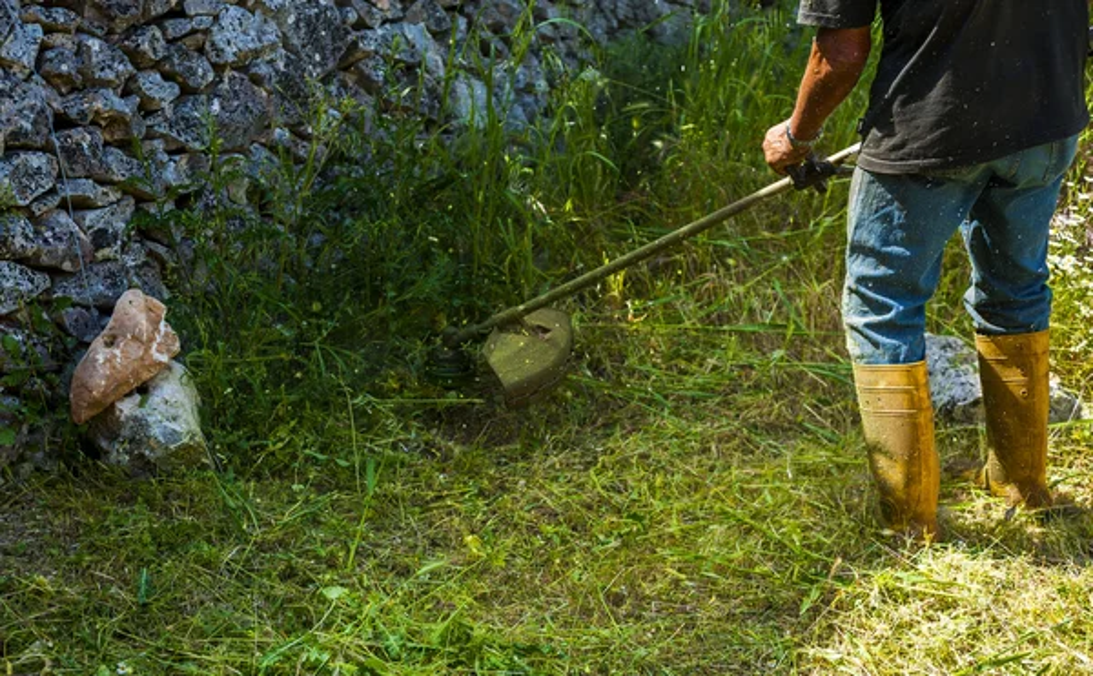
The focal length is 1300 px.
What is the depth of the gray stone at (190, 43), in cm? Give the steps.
Endpoints: (175, 43), (205, 43)
Physical size ≈ 9.8 cm
Apparent size = 205 - 175 = 30 px
Depth = focal length × physical size / apparent size = 1300 × 9.8 / 30 = 424.7 cm
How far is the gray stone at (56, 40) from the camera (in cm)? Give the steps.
Endpoints: (41, 42), (76, 40)
Physical size ≈ 10.5 cm
Apparent size = √((76 - 41)² + (42 - 40)²) = 35 px
Depth = focal length × physical size / apparent size = 1300 × 10.5 / 35 = 390.0 cm
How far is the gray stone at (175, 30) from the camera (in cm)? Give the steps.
Endpoints: (161, 32), (192, 22)
Physical size ≈ 10.2 cm
Apparent size = √((192 - 161)² + (32 - 22)²) = 33 px
Depth = focal length × physical size / apparent size = 1300 × 10.2 / 33 = 401.8 cm
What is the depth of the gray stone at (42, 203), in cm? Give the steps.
Endpoints: (29, 211), (61, 195)
Physical size ≈ 10.6 cm
Apparent size = √((61 - 29)² + (211 - 195)²) = 36 px
Depth = focal length × physical size / apparent size = 1300 × 10.6 / 36 = 382.8 cm
